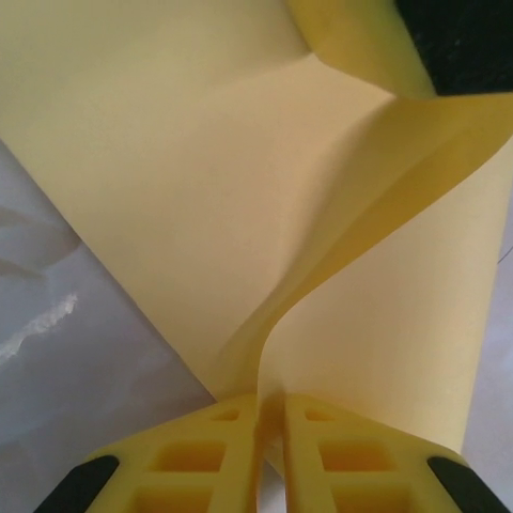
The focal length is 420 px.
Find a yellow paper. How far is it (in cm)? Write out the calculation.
Location: (223, 168)
Edges: (8, 146), (496, 252)
Apparent size = sqrt((496 - 8)^2 + (252 - 146)^2) = 499 px
Actual size ≈ 11.1 cm
Depth = focal length * actual size / apparent size = 420 * 11.1 / 499 = 9.3 cm
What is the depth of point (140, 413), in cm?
8.8
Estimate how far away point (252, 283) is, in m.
0.090
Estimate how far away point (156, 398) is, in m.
0.088
